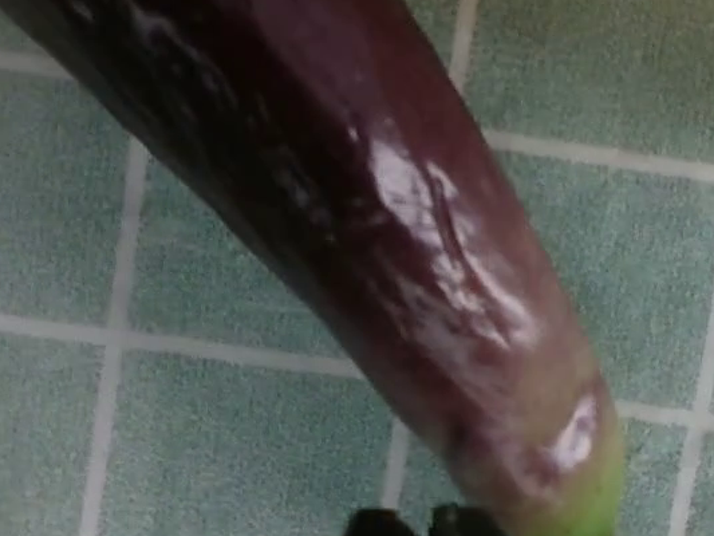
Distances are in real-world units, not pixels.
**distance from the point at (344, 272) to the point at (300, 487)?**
53mm.

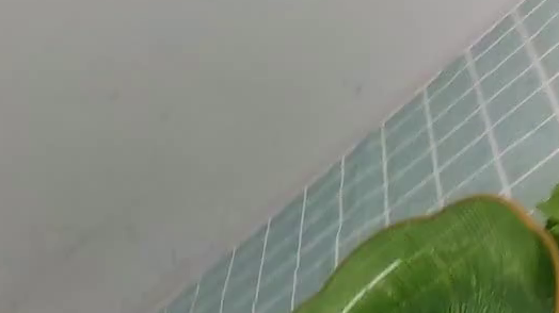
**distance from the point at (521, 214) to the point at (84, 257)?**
461mm.

